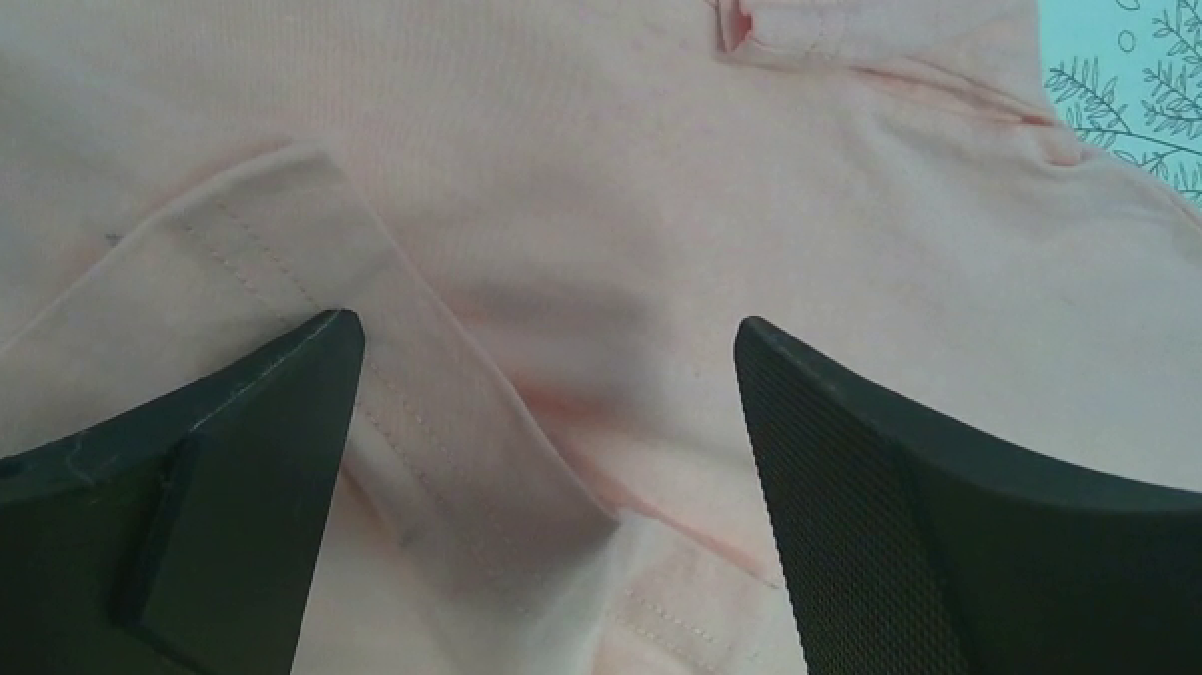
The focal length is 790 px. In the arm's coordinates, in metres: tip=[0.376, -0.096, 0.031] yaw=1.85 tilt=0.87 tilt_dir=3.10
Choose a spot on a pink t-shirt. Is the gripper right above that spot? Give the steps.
Pink t-shirt: at (556, 62)
Spot straight below the gripper: (515, 320)
Gap right in the picture: about 0.008 m
Gap up in the picture: about 0.053 m
Picture right, in the arm's axes = (cos(yaw), sin(yaw)) = (cos(1.85), sin(1.85)) = (-0.276, 0.961)
Picture up, in the arm's axes = (-sin(yaw), cos(yaw)) = (-0.961, -0.276)
Move = gap right * picture right + gap up * picture up = 0.008 * (-0.276, 0.961) + 0.053 * (-0.961, -0.276) = (-0.053, -0.007) m
New position = tip + move = (0.376, -0.096) + (-0.053, -0.007) = (0.323, -0.103) m
Length of the move = sqrt((-0.053)^2 + (-0.007)^2) = 0.053 m
Lined up (within 0.02 m)? 0.053 >= 0.02, so no
